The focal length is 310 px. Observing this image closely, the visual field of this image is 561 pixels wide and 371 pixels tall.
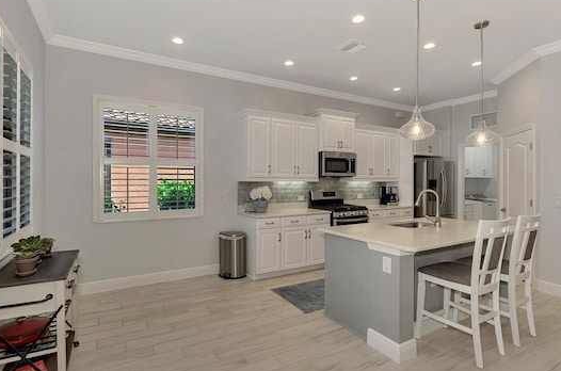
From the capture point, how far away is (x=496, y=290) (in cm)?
259

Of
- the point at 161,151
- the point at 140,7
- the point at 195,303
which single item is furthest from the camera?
the point at 161,151

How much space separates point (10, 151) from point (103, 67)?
6.74 feet

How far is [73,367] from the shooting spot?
221cm

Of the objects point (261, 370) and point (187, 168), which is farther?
point (187, 168)

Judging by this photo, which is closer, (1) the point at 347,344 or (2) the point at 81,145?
(1) the point at 347,344

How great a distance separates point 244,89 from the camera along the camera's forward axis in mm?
4664

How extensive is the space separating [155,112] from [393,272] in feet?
11.1

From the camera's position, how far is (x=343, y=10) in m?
2.87

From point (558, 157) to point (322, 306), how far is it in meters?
3.33

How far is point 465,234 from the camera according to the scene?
2.80 metres

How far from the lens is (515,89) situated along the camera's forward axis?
14.7ft

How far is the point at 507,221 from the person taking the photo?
96.1 inches

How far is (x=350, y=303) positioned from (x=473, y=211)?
530 centimetres

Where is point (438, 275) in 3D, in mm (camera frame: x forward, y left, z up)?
(2661, -1317, -751)

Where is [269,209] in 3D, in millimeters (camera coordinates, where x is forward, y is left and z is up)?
(4830, 189, -374)

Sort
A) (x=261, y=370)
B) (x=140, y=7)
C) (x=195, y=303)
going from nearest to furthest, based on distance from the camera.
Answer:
(x=261, y=370) → (x=140, y=7) → (x=195, y=303)

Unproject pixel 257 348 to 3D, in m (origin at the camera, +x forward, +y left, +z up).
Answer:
(2.56, 0.20, -1.34)

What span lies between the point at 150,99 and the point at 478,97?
584 centimetres

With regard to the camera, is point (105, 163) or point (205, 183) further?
point (205, 183)

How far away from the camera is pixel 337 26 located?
10.4 ft

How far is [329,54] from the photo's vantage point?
12.9ft

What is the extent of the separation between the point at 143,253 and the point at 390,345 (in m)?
3.03
